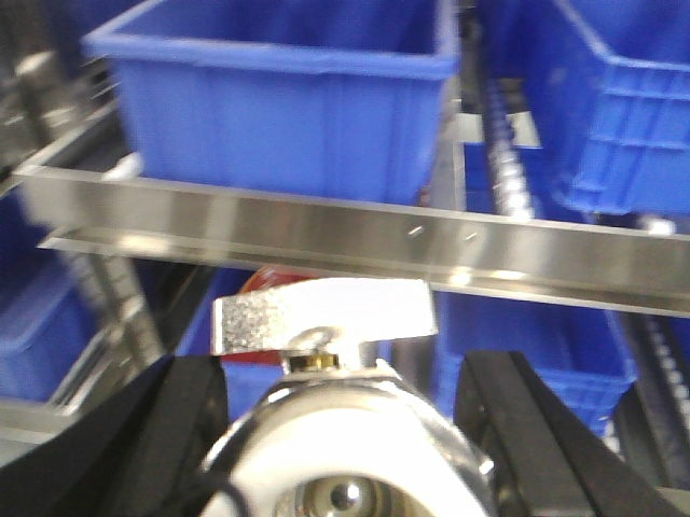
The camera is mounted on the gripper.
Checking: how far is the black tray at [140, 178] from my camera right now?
Black tray not visible

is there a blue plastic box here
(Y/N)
Y

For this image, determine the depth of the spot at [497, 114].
87.3cm

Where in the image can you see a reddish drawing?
Can't see any reddish drawing

